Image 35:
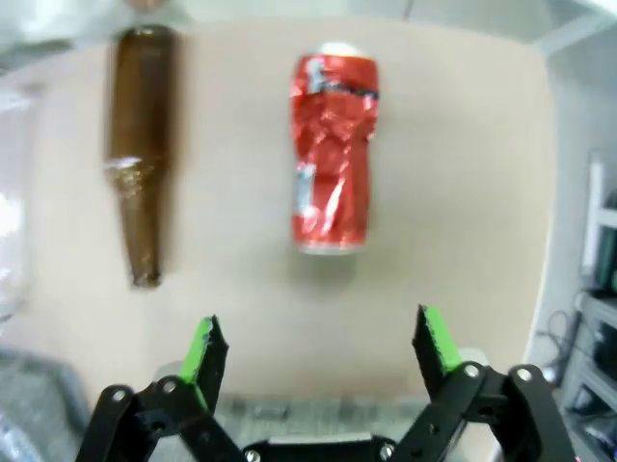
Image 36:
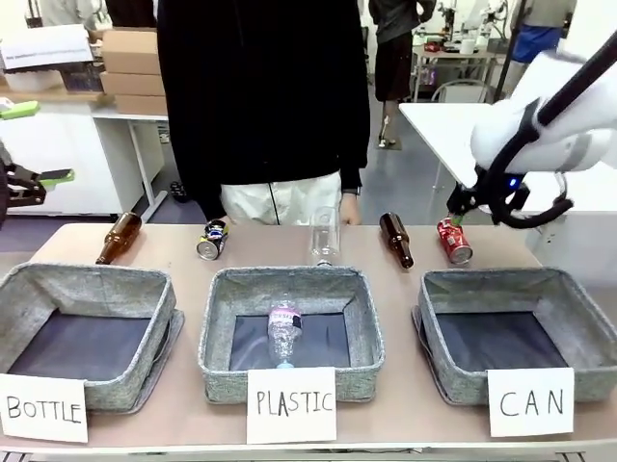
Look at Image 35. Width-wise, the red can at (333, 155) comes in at 2 inches.
